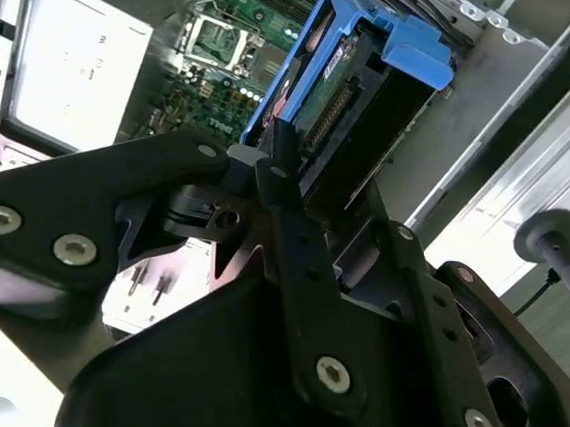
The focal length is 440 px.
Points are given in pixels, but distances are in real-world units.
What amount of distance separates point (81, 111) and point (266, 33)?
191 mm

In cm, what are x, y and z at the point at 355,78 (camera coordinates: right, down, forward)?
(2.0, -3.9, 12.4)

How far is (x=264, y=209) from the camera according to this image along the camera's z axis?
98 mm

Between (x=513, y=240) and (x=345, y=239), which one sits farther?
(x=513, y=240)

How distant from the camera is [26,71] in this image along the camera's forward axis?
299 mm

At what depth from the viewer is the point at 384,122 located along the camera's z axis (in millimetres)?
124

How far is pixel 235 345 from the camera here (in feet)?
0.23

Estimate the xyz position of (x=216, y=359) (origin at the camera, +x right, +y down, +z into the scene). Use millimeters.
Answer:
(-10, 22, 67)

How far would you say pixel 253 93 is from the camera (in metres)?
0.44

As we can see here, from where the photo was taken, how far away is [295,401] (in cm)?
6.2

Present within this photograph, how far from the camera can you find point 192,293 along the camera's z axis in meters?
0.64

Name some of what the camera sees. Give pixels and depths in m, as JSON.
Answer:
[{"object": "disk", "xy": [355, 86], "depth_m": 0.124}]

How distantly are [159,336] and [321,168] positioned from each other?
0.259 feet

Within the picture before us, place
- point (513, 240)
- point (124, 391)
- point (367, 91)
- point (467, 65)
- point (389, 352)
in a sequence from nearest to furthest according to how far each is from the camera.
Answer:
1. point (124, 391)
2. point (389, 352)
3. point (367, 91)
4. point (467, 65)
5. point (513, 240)

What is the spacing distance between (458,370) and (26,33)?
32.6cm

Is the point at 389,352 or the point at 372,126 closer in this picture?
the point at 389,352

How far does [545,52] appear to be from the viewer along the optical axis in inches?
10.92
